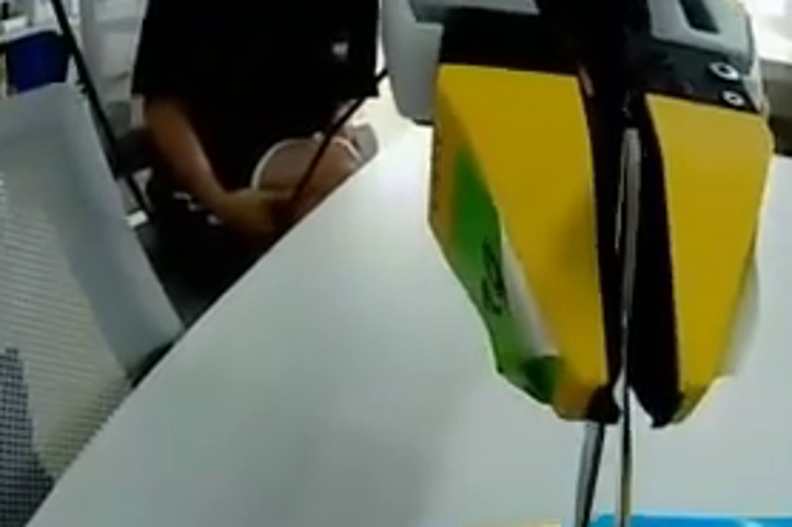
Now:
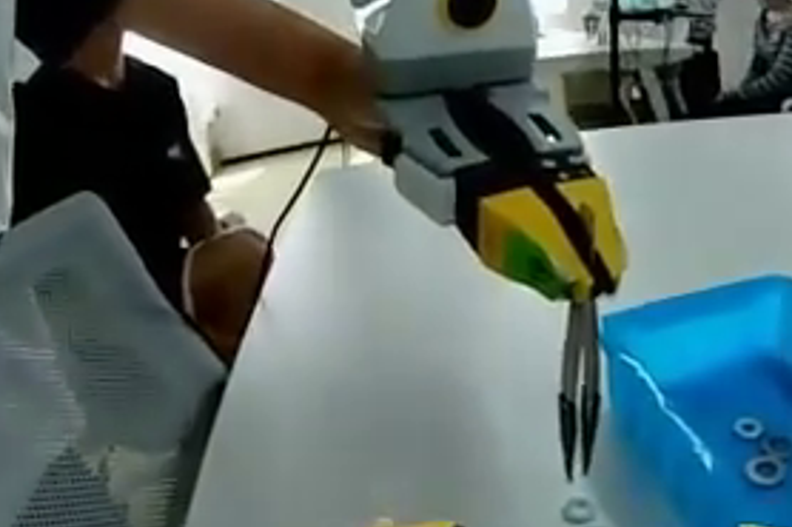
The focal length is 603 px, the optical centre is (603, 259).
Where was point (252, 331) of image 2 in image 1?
[236, 286]
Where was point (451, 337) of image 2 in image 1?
[438, 395]
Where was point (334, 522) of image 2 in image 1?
out of view
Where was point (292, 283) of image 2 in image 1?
[317, 238]
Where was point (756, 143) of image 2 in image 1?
out of view
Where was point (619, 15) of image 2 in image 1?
out of view
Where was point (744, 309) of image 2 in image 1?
out of view
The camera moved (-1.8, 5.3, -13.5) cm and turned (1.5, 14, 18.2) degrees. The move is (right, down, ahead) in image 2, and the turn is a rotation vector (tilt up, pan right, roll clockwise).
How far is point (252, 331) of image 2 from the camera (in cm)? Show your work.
Same point in image 1: (236, 286)
Lens distortion: too large to triangulate
Estimated depth ~ 39.9 cm
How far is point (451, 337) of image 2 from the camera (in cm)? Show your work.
Same point in image 1: (438, 395)
Lens distortion: small
Without the rotation = (438, 395) rotated by (-1.5, -14, -18.2) degrees = (327, 500)
Disparity in y = 500 - 337 = 163 px
Pixels from centre = 500 - 259 = 241 px
Depth = (focal length * move down - pixels from centre * move ahead) / disparity = (603 * 5.3 - 241 * (-13.5)) / 163 = (3195.9 - (-3253.5)) / 163 = 6449.4 / 163 = 39.6 cm
